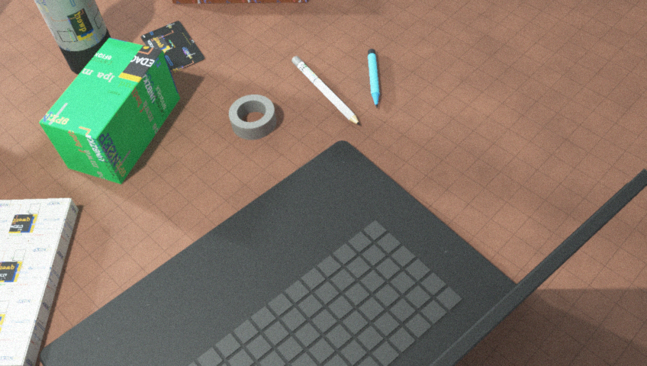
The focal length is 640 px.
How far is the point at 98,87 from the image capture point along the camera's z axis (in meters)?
0.656

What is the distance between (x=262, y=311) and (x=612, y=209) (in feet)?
1.034

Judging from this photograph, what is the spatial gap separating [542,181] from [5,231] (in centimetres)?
53.2

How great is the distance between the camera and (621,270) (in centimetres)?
58.0

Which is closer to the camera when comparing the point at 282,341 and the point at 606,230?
the point at 282,341

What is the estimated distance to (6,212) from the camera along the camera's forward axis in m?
0.639

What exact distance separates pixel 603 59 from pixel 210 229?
48.3 cm

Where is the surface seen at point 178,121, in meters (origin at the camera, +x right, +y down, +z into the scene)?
(-0.163, -0.069, 0.724)

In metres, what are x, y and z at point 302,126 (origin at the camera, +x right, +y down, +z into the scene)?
(-0.023, -0.062, 0.706)

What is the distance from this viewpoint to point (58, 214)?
63.3 cm

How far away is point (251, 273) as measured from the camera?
590 mm

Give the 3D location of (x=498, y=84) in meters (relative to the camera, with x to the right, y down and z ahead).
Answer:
(0.197, -0.111, 0.724)

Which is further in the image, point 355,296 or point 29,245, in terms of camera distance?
point 29,245

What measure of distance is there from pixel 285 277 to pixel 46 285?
22.0 cm

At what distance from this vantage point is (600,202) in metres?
0.623

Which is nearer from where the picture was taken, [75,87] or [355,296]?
[355,296]

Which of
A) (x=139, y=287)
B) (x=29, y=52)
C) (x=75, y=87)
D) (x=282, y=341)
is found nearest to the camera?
(x=282, y=341)

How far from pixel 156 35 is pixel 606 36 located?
54.9 cm

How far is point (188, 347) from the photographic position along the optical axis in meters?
0.552

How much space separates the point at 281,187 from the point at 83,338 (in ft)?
0.751

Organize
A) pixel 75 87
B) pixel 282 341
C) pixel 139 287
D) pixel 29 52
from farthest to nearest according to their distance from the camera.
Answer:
pixel 29 52 → pixel 75 87 → pixel 139 287 → pixel 282 341

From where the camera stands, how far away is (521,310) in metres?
0.563

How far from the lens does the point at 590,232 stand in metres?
0.350
